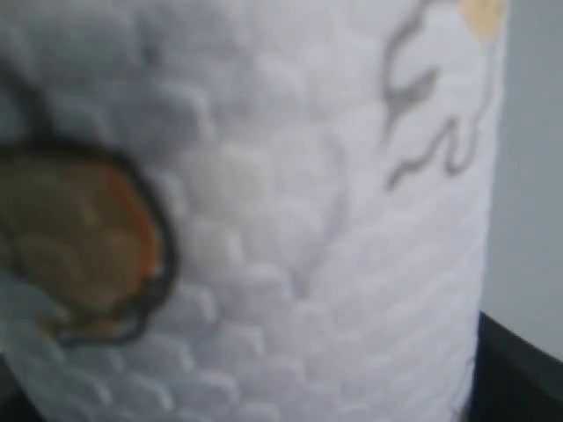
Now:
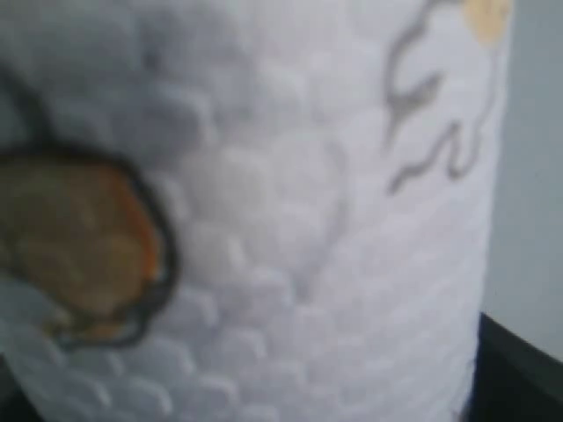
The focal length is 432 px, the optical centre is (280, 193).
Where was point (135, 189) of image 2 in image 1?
moved
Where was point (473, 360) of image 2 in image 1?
moved
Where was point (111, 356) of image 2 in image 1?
moved
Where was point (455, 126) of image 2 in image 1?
moved
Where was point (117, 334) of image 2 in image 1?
moved
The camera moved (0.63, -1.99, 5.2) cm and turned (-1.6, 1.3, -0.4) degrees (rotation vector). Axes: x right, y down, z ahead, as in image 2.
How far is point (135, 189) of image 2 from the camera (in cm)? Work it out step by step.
In image 1: it moved, so can't triangulate
Depth by eye: about 4.8 cm
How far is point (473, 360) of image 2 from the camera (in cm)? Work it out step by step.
In image 1: it moved, so can't triangulate
Depth by eye: about 7.8 cm
